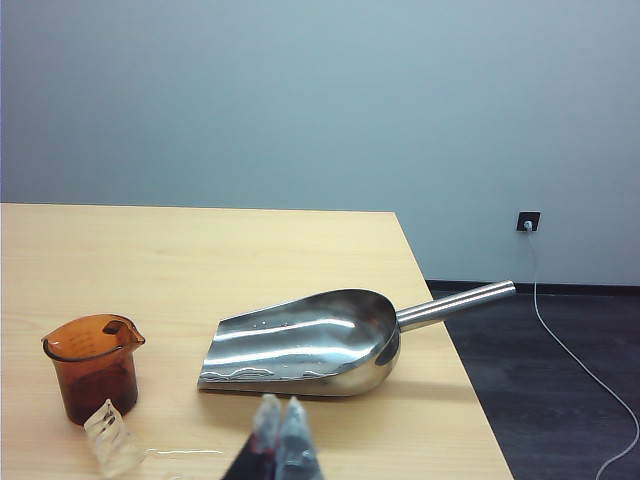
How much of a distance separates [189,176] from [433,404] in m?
1.684

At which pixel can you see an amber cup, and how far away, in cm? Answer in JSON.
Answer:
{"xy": [92, 365], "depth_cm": 31.0}

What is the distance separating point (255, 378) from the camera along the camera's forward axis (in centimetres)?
36.3

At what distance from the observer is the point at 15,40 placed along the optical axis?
166.2 cm

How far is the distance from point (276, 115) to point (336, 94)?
0.249 m

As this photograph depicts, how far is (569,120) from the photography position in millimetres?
1885

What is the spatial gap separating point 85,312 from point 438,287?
1874 mm

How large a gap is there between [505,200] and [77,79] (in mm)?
1802

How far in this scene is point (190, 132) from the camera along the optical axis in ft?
5.912

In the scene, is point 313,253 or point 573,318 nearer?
point 313,253

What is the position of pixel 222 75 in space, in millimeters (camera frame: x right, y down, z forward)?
(-390, -617, 1725)

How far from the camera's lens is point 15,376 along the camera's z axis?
0.378 metres

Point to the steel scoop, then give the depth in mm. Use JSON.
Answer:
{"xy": [310, 342], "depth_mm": 398}

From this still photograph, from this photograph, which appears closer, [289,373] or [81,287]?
[289,373]

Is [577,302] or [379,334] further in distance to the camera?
[577,302]

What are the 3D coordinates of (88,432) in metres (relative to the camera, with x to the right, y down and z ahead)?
(-0.165, 0.135, 0.318)

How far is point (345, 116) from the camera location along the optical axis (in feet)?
5.961

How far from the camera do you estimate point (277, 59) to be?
1714mm

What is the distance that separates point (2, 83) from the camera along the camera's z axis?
1719 mm
